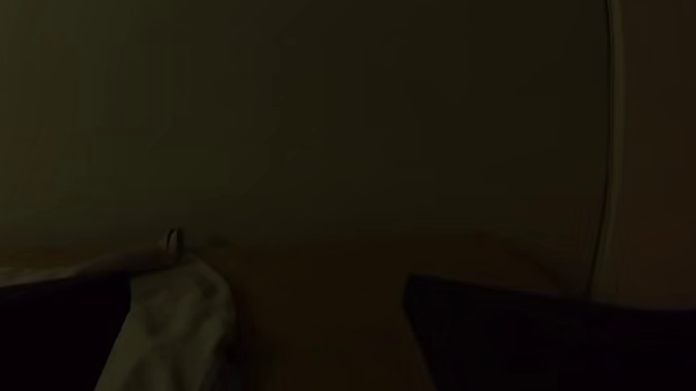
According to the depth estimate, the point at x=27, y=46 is 47.1 cm from the camera.
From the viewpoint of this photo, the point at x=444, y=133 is 59.5 cm away.
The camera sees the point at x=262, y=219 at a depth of 58.8 cm.
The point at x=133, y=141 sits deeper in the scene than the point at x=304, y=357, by 20.5 cm.
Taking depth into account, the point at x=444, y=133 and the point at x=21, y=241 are 65.5 cm apart.
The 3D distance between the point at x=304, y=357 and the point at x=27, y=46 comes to 54.9 cm.
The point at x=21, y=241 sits 54.2 cm from the camera.
